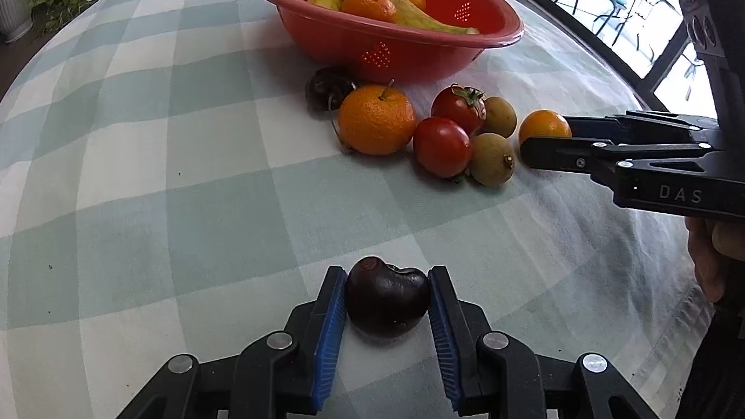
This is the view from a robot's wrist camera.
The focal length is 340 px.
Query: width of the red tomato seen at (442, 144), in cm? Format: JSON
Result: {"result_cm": 3.1}
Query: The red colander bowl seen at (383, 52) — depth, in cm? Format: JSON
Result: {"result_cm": 17.7}
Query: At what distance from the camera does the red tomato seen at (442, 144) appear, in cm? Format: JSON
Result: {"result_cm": 16.5}
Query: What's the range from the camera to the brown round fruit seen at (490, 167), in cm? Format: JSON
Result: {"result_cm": 17.4}
